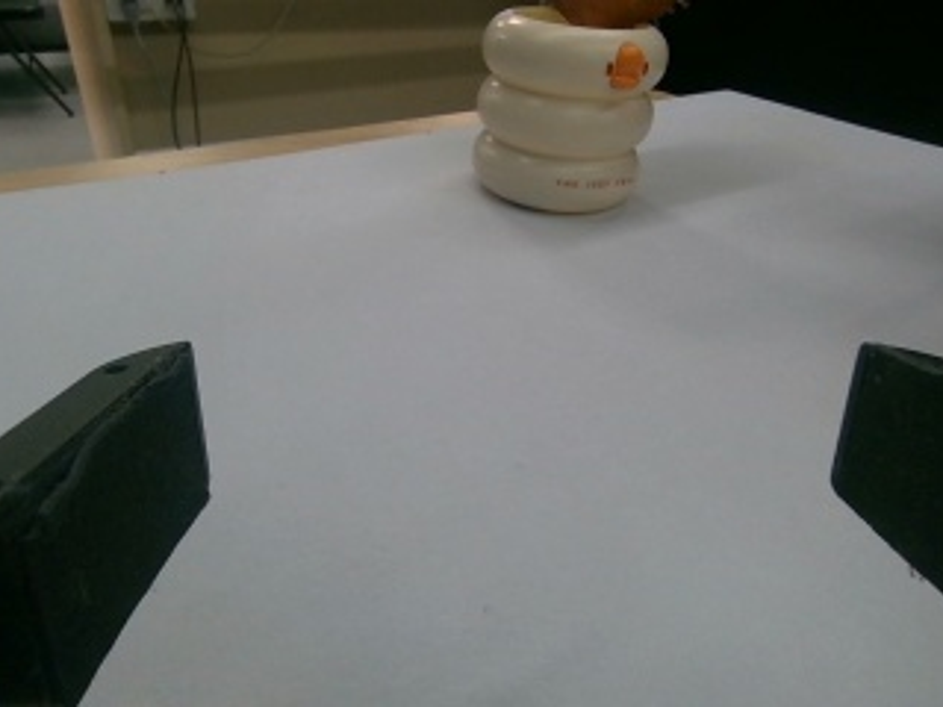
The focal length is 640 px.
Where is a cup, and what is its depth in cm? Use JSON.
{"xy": [570, 113], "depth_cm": 34.4}
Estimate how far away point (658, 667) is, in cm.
15.5
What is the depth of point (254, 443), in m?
0.209
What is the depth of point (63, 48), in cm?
268.9
